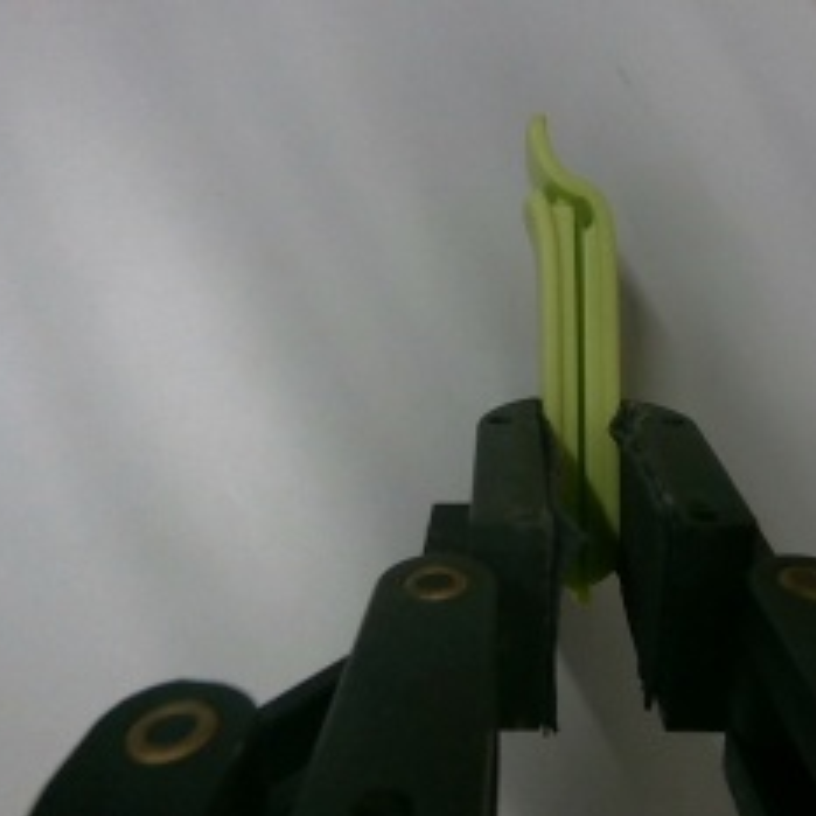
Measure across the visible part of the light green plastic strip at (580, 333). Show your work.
Real span ≈ 4.7 cm
Opposite edges: (565, 170), (603, 575)
Apparent span = √((603 − 565)² + (575 − 170)²) = 407 px
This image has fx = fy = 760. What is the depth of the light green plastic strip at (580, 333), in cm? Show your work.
Depth = focal length × real span ÷ apparent span = 760 × 4.7 ÷ 407 = 8.8 cm
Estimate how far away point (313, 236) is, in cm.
12.9
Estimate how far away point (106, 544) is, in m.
0.117
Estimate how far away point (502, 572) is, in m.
0.071
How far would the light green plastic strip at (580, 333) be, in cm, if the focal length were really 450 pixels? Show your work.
Depth = focal length × real span ÷ apparent span = 450 × 4.7 ÷ 407 = 5.2 cm
